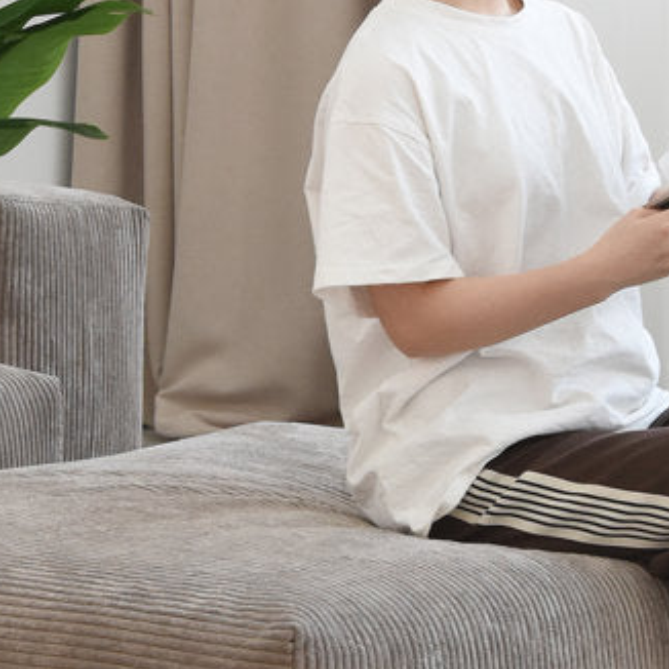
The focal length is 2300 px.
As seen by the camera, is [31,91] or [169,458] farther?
[31,91]

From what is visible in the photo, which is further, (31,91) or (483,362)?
(31,91)

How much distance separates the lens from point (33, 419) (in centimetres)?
266

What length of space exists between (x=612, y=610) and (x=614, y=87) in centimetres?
54

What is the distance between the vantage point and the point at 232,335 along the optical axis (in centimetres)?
430

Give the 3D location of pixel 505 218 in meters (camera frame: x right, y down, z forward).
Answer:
(0.14, -0.09, 1.84)

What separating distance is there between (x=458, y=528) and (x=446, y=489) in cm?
4

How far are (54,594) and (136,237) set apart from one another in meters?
1.41

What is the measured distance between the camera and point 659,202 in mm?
1762

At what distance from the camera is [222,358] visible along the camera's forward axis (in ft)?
14.1

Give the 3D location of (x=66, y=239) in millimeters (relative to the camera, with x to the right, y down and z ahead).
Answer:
(-331, -118, 2838)

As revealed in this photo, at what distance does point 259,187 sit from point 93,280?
1.44 metres

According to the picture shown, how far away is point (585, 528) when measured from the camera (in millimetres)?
1771

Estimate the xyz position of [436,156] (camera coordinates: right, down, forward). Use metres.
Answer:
(0.08, -0.14, 1.82)

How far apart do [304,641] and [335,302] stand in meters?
0.47

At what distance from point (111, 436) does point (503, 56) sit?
3.81ft

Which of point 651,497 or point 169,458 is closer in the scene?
point 651,497

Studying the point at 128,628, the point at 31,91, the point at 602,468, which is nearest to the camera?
the point at 128,628

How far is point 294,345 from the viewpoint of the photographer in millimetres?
4255

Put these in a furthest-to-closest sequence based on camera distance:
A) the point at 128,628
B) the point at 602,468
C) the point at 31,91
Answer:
the point at 31,91 > the point at 602,468 > the point at 128,628

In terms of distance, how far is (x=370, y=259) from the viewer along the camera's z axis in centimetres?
176

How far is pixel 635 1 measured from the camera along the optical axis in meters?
3.99

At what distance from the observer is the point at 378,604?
1.52 meters
